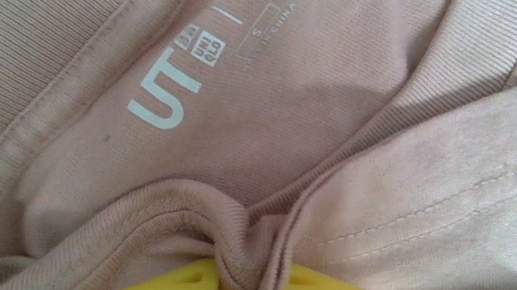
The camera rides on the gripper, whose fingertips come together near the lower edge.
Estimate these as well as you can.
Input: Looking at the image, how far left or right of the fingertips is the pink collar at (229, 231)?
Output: 0.3 cm left
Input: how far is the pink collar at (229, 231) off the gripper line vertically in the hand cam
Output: 1.7 cm up
